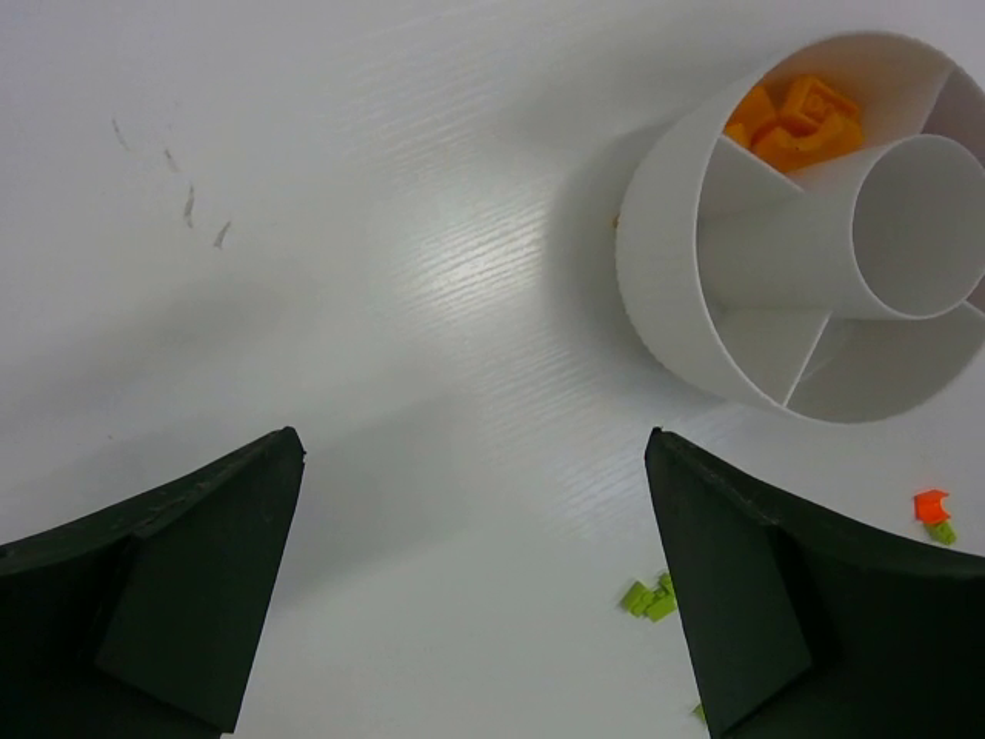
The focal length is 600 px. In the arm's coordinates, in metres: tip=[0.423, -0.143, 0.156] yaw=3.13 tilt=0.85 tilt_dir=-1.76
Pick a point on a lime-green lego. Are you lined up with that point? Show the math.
Lime-green lego: pixel (942, 531)
Going straight down, the gripper lands at: (422, 397)
Offset right in the picture: about 0.312 m
Offset up in the picture: about -0.090 m
Picture right, in the arm's axes = (cos(yaw), sin(yaw)) = (cos(3.13), sin(3.13)) = (-1.000, 0.012)
Picture up, in the arm's axes = (-sin(yaw), cos(yaw)) = (-0.012, -1.000)
Move = offset right * picture right + offset up * picture up = 0.312 * (-1.000, 0.012) + (-0.090) * (-0.012, -1.000) = (-0.311, 0.094) m
New position = tip + move = (0.423, -0.143) + (-0.311, 0.094) = (0.112, -0.049) m
Distance to move = sqrt((-0.311)^2 + 0.094^2) = 0.325 m
Lined up (within 0.02 m)? 0.325 >= 0.02, so no
